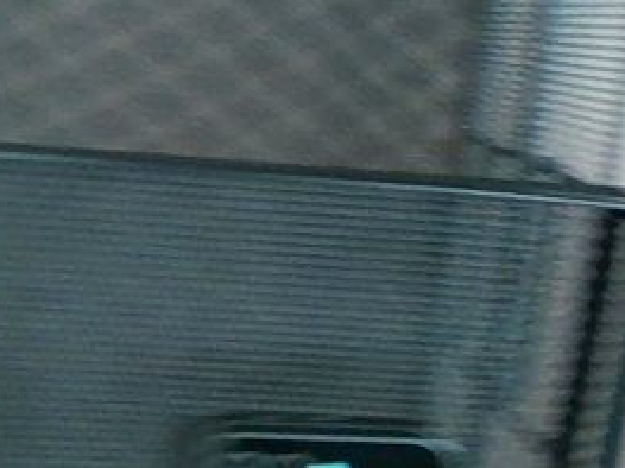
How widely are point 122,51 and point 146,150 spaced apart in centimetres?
4.1

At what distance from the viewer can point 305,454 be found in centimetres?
25.3

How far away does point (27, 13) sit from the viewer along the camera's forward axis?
34.5cm

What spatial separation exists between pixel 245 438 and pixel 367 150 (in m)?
0.17

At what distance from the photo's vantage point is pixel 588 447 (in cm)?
27.8

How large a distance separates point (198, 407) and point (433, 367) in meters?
0.10

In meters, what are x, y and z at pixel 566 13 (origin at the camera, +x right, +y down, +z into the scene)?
(0.079, -0.070, 0.307)

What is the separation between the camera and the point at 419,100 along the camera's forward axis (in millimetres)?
383

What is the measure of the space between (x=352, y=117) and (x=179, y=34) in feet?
0.26

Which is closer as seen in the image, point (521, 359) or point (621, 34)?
point (621, 34)

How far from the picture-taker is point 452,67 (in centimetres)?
38.2

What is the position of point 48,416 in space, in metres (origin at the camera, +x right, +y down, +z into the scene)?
(-0.113, 0.079, 0.382)

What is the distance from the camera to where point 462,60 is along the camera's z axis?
38.1 centimetres

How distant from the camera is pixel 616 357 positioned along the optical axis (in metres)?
0.27

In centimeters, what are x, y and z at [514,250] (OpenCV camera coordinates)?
(6.9, 0.6, 33.5)

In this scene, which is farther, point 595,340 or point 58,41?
point 58,41

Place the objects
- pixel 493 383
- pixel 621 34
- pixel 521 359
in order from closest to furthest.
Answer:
pixel 621 34 → pixel 521 359 → pixel 493 383

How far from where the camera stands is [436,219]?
1.285 feet

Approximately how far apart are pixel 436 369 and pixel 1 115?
0.692 feet

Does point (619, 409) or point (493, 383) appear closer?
point (619, 409)

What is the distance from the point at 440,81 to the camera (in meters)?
0.38

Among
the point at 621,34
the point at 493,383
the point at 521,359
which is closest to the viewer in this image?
the point at 621,34

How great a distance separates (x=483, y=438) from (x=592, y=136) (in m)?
0.12
